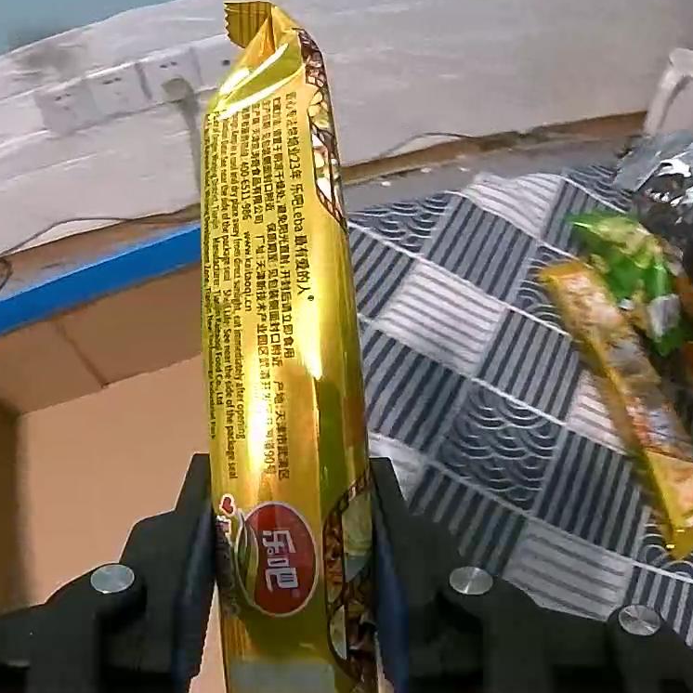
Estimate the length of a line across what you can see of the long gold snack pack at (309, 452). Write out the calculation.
Physical size ≈ 2.8 cm
Opposite edges: (210, 459), (368, 449)
Size in the image = √((368 - 210)² + (459 - 449)²) = 158 px
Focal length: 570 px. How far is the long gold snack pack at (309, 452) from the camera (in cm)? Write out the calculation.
Depth = focal length × physical size / size in the image = 570 × 2.8 / 158 = 10.1 cm
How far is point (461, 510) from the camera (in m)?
0.30
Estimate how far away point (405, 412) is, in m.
0.34
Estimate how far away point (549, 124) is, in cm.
100.1
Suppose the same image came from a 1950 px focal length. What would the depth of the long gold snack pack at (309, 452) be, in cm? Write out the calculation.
Depth = focal length × physical size / size in the image = 1950 × 2.8 / 158 = 34.6 cm
